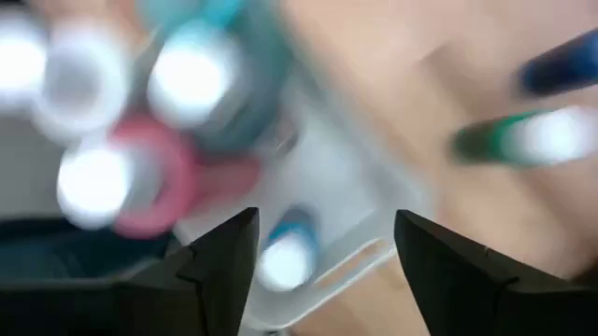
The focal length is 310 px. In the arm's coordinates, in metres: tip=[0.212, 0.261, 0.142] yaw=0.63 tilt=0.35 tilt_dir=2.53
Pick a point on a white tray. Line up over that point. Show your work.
White tray: at (337, 175)
Going straight down, the gripper lands at: (333, 185)
Gap right in the image ≈ 0.004 m
Gap up in the image ≈ 0.009 m
Image right, in the arm's axes = (cos(yaw), sin(yaw)) = (cos(0.63), sin(0.63)) = (0.808, 0.589)
Image up, in the arm's axes = (-sin(yaw), cos(yaw)) = (-0.589, 0.808)
Move = gap right × image right + gap up × image up = 0.004 × (0.808, 0.589) + 0.009 × (-0.589, 0.808) = (-0.002, 0.010) m
Target = tip + move = (0.212, 0.261) + (-0.002, 0.010) = (0.210, 0.271) m
Length of the move = √((-0.002)² + 0.010²) = 0.010 m
Already lined up (within 0.02 m)? 0.010 < 0.02, so yes
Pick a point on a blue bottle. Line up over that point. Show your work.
Blue bottle: at (562, 71)
Going straight down, the gripper lands at: (333, 185)
Gap right in the image ≈ 0.153 m
Gap up in the image ≈ 0.083 m
Image right, in the arm's axes = (cos(yaw), sin(yaw)) = (cos(0.63), sin(0.63)) = (0.808, 0.589)
Image up, in the arm's axes = (-sin(yaw), cos(yaw)) = (-0.589, 0.808)
Move = gap right × image right + gap up × image up = 0.153 × (0.808, 0.589) + 0.083 × (-0.589, 0.808) = (0.075, 0.157) m
Target = tip + move = (0.212, 0.261) + (0.075, 0.157) = (0.287, 0.418) m
Length of the move = √(0.075² + 0.157²) = 0.174 m
Already lined up (within 0.02 m)? 0.174 ≥ 0.02, so no
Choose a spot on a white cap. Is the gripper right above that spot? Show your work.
White cap: at (79, 102)
Going straight down, the gripper lands at: (333, 185)
Gap right in the image ≈ -0.103 m
Gap up in the image ≈ 0.045 m
Image right, in the arm's axes = (cos(yaw), sin(yaw)) = (cos(0.63), sin(0.63)) = (0.808, 0.589)
Image up, in the arm's axes = (-sin(yaw), cos(yaw)) = (-0.589, 0.808)
Move = gap right × image right + gap up × image up = -0.103 × (0.808, 0.589) + 0.045 × (-0.589, 0.808) = (-0.110, -0.024) m
Target = tip + move = (0.212, 0.261) + (-0.110, -0.024) = (0.102, 0.237) m
Length of the move = √((-0.110)² + (-0.024)²) = 0.113 m
Lined up (within 0.02 m)? 0.113 ≥ 0.02, so no
